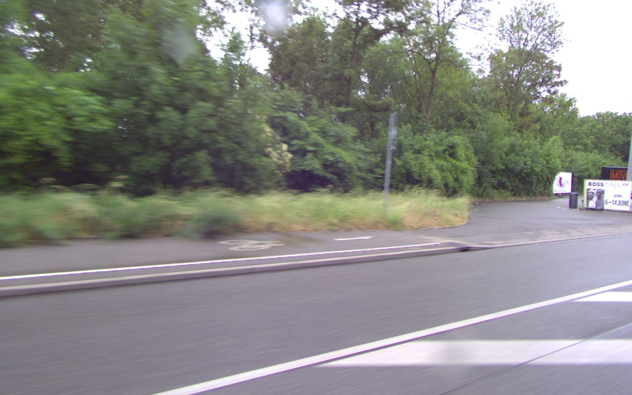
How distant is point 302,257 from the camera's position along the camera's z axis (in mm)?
7252

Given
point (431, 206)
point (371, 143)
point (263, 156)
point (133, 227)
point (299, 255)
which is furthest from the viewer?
point (371, 143)

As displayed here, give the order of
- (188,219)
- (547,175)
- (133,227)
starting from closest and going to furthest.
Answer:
(133,227) → (188,219) → (547,175)

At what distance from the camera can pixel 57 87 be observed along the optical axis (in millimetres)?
11242

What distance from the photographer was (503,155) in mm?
36931

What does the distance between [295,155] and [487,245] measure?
31.0 feet

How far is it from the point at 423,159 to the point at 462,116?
52.1ft

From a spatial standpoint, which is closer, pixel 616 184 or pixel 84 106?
pixel 84 106

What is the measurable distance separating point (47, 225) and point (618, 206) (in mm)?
29894

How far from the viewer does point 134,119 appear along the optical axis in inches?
465

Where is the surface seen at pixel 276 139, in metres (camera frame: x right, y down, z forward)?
(-1.81, -2.52, 17.53)

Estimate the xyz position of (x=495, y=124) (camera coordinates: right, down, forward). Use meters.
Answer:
(15.05, -5.88, 33.27)

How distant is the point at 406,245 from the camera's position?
9.02 m

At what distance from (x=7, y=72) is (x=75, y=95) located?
2835 millimetres

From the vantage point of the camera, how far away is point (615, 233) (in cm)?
1393

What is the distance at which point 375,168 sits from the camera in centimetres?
2338

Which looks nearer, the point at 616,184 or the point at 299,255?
the point at 299,255

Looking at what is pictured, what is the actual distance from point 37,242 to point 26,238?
0.20 metres

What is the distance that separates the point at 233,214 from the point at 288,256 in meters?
2.31

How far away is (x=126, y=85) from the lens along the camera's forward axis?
1189 centimetres

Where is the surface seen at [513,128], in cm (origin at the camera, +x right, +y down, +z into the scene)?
(1938, -649, 3900)

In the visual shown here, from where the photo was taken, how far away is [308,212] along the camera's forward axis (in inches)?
448

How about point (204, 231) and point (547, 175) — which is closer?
point (204, 231)
